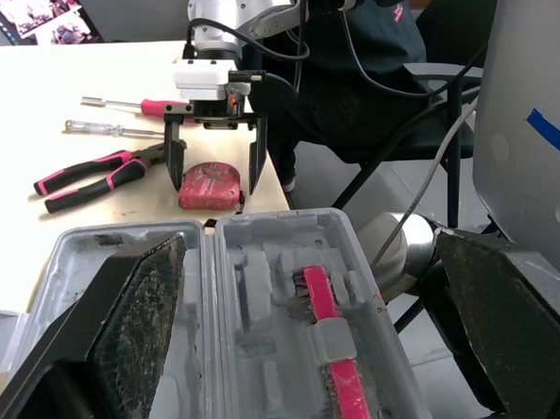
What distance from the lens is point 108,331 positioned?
2.37 inches

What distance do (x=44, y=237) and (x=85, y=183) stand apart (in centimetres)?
7.8

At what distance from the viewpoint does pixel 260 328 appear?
25.2cm

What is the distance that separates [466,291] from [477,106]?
23.3 centimetres

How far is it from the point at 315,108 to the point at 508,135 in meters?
0.662

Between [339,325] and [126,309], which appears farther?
[339,325]

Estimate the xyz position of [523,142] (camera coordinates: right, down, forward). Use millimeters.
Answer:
(149, -41, 228)

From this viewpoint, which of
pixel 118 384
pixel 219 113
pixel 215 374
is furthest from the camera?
pixel 219 113

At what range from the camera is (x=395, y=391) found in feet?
0.764

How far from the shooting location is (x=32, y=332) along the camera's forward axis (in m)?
0.230

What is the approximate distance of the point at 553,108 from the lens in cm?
20.1

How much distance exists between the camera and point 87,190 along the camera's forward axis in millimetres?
342

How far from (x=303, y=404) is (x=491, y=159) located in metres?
0.209

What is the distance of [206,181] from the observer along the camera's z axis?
354mm

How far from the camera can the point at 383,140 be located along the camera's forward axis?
929 mm

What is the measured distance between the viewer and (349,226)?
1.047ft

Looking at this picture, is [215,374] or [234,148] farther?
[234,148]

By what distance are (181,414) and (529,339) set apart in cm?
19.8

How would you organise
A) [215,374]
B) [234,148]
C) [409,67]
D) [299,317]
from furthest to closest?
[409,67] → [234,148] → [299,317] → [215,374]

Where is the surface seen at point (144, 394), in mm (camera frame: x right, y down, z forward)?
(-26, 35, 71)

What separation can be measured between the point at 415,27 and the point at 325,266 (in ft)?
2.442

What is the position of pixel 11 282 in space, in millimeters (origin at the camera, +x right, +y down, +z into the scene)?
(-197, 54, 271)
